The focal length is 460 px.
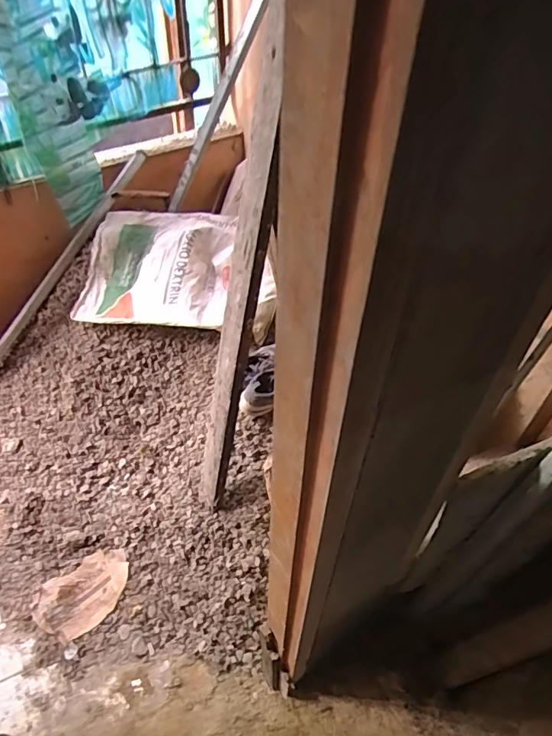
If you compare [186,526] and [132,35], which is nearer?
[186,526]

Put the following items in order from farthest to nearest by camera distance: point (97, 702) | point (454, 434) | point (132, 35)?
1. point (132, 35)
2. point (97, 702)
3. point (454, 434)

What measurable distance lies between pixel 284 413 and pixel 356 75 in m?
0.303

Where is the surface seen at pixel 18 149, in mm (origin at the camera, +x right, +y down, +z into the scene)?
(-955, -790, 1752)

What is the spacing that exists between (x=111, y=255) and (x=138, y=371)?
17.65 inches

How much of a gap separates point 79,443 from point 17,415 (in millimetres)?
356

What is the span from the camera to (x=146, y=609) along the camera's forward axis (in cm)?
135.7

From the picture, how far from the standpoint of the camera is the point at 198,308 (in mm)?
1553

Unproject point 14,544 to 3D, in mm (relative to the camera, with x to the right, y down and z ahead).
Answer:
(-957, 646, 1527)

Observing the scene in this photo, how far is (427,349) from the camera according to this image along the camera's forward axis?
1.385 ft

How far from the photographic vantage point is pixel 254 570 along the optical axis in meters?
1.283

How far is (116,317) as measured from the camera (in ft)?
5.350

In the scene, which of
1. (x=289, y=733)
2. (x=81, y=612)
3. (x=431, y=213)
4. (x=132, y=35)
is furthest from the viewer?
(x=132, y=35)

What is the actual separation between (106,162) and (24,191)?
1.126 ft

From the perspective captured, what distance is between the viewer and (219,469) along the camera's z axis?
4.236ft

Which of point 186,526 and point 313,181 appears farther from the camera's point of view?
point 186,526

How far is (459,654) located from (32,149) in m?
1.990

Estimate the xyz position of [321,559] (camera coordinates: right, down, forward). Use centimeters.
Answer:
(6.1, 26.6, 61.8)

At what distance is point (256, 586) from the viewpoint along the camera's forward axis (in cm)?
127.3

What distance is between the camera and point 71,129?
1693 millimetres

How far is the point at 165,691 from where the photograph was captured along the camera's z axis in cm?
120.8

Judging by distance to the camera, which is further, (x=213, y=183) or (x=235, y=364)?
(x=213, y=183)

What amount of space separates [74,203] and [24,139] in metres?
0.241
